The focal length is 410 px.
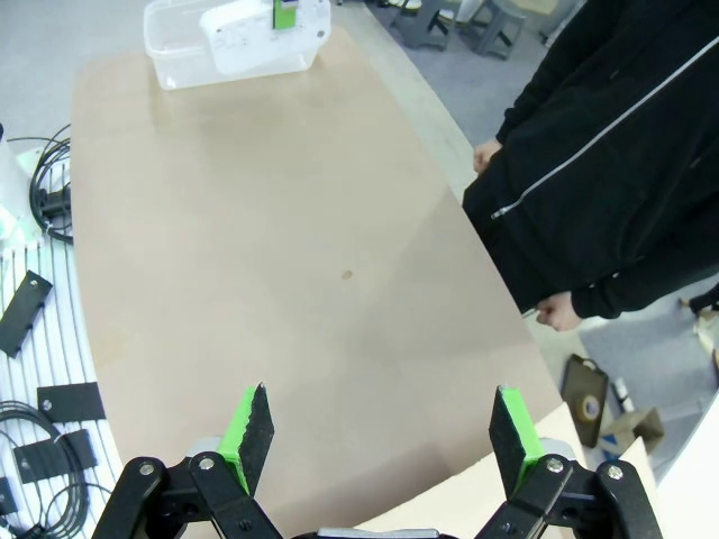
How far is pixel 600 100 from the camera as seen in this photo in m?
0.493

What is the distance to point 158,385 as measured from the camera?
434mm

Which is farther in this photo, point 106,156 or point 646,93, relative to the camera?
point 106,156

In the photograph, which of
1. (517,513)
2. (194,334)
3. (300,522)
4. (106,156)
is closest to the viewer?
(517,513)

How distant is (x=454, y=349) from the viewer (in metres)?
0.552

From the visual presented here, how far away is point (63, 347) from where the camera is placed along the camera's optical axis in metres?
0.537

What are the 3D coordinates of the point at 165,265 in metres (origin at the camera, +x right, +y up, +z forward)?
(-0.254, 0.019, 0.496)

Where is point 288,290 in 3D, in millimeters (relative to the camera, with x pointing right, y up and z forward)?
(-92, -14, 526)

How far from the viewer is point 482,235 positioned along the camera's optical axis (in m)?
0.778

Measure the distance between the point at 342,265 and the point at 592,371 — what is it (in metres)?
1.578

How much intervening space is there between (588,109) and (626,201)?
15.2 cm

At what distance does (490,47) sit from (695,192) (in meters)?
2.825

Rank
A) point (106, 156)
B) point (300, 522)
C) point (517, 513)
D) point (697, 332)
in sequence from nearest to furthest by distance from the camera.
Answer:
point (517, 513), point (300, 522), point (106, 156), point (697, 332)

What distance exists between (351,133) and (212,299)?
0.369 m

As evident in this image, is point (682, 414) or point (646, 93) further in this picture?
point (682, 414)

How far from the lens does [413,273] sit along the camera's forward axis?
0.585 meters

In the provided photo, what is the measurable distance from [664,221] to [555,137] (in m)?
0.223

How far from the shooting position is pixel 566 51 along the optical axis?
0.563 m

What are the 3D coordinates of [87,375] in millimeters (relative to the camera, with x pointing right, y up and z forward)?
(-430, -152, 532)

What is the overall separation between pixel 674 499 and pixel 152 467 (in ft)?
3.038

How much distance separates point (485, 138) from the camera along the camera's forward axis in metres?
2.137

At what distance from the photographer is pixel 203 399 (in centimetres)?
44.3
